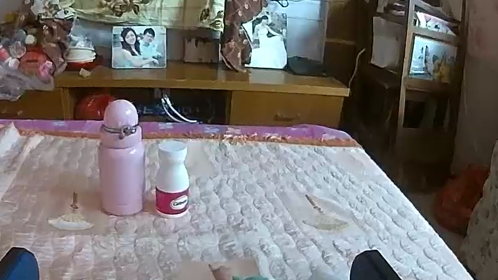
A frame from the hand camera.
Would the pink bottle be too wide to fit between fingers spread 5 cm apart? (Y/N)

Y

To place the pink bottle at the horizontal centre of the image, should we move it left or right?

right

